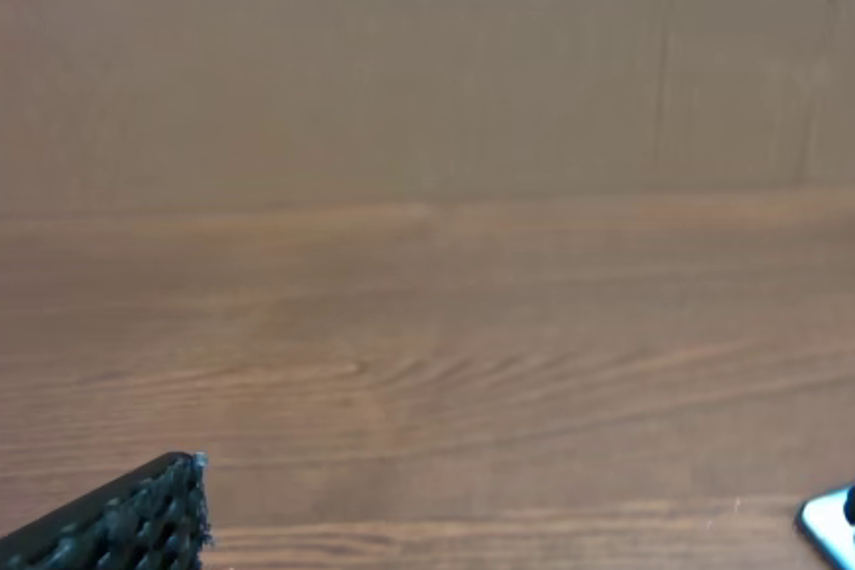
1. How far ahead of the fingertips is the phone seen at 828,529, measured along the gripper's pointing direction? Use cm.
12.9
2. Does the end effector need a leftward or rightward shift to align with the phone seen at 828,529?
right
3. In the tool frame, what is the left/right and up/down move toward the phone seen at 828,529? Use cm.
right 14.0 and down 15.7
